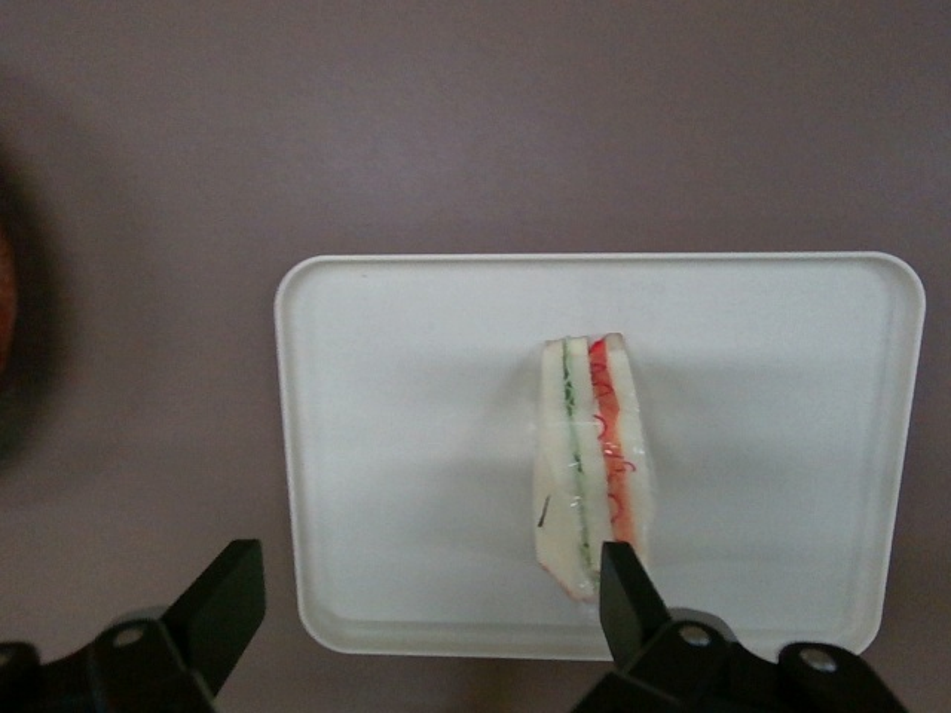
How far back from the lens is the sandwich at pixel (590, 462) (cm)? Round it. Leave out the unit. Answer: 29
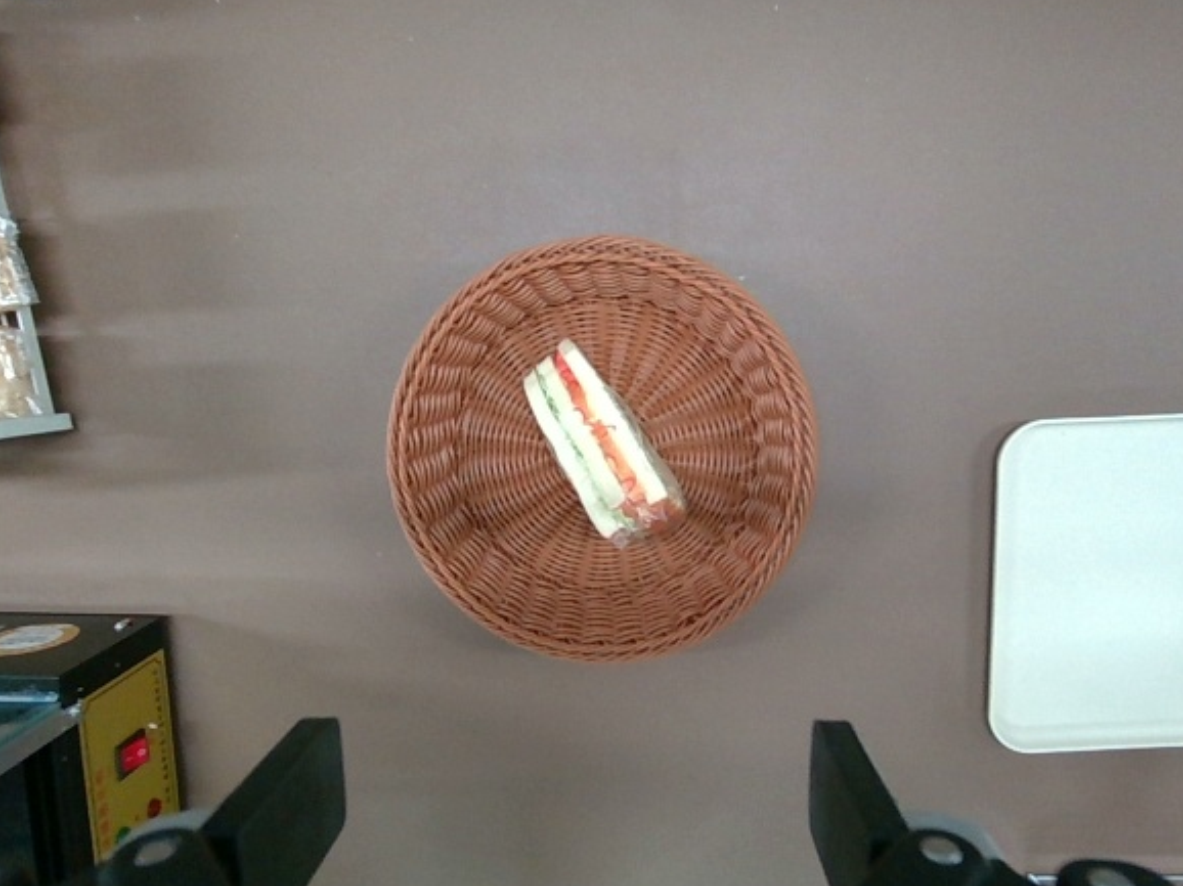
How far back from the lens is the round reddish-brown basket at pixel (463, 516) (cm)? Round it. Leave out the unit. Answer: 58
